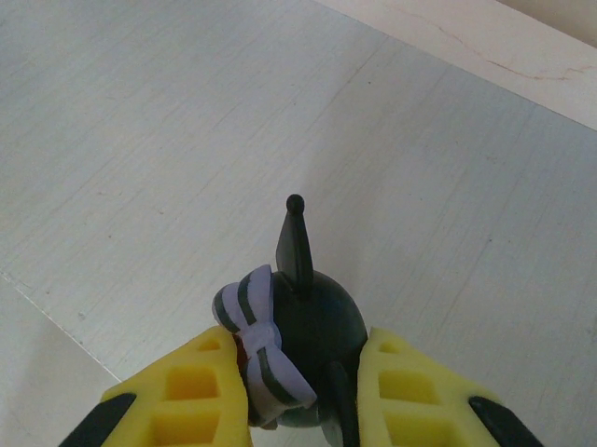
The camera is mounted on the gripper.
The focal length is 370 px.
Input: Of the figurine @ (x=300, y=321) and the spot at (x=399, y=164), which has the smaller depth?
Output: the figurine @ (x=300, y=321)
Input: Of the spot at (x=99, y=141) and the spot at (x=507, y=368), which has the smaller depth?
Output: the spot at (x=507, y=368)
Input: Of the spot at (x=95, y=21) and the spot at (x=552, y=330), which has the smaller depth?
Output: the spot at (x=552, y=330)
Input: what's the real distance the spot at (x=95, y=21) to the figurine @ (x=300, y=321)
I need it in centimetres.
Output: about 20.7 centimetres
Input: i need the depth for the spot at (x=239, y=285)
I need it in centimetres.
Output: about 7.8 centimetres
